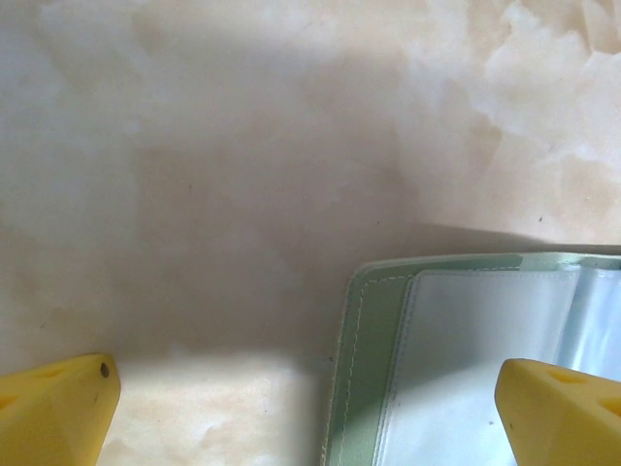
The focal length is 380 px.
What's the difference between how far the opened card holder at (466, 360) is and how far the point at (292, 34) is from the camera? 29mm
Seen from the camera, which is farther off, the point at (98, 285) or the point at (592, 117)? the point at (592, 117)
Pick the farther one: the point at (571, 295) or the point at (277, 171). the point at (571, 295)
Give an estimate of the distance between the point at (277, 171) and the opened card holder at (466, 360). 80mm
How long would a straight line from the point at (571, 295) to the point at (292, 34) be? 117mm
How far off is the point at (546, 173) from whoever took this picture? 111mm
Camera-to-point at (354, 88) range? 92mm
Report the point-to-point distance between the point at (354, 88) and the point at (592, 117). 74mm
